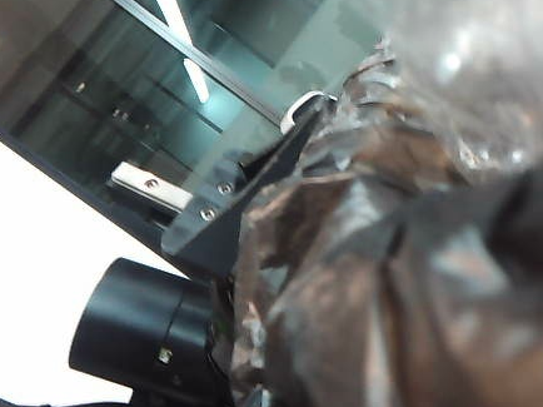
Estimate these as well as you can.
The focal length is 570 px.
<question>From the camera's point of view, is the surface at (138,233) more than 60 inches away?</question>
<answer>no</answer>
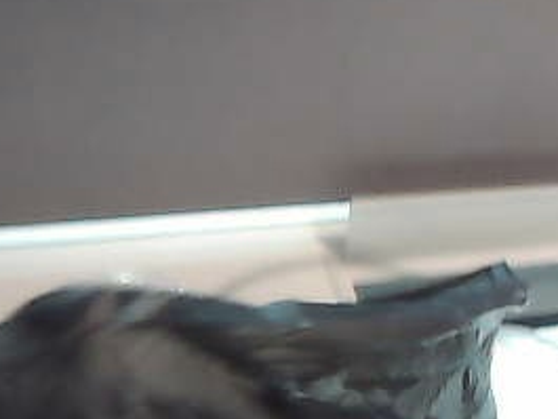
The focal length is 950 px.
<question>From the camera's point of view, is the surface at (544,243) more than 21 inches away?</question>
<answer>yes</answer>
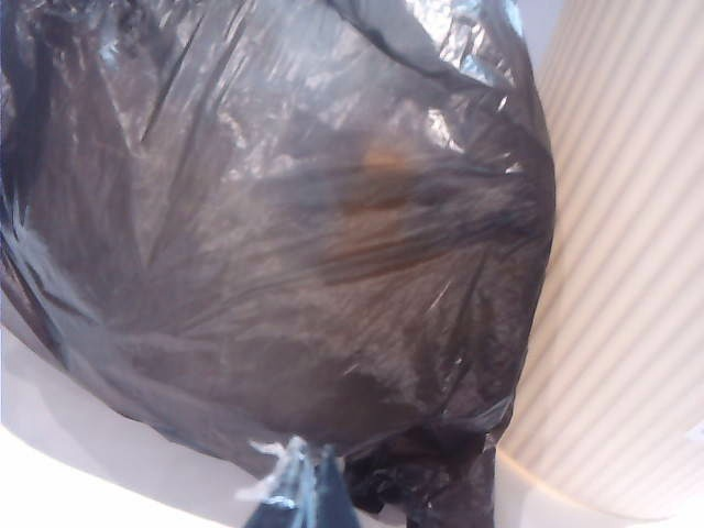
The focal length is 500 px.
<question>From the camera's point of view, is the surface at (508,316) more than 20 inches away?</question>
<answer>no</answer>
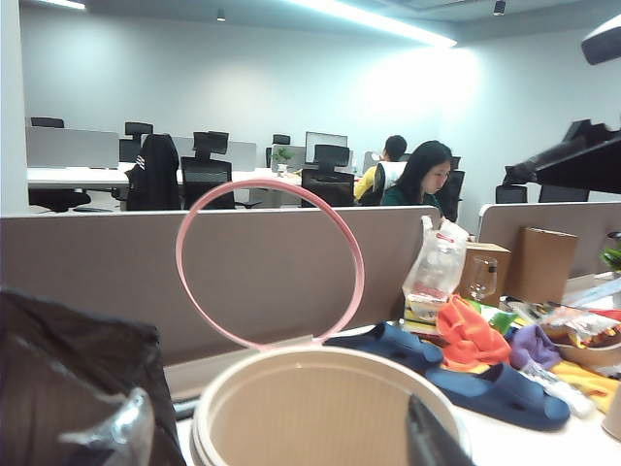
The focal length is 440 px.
<question>From the camera's point of view, is the surface at (429,340) more than 30 inches away?</question>
<answer>yes</answer>
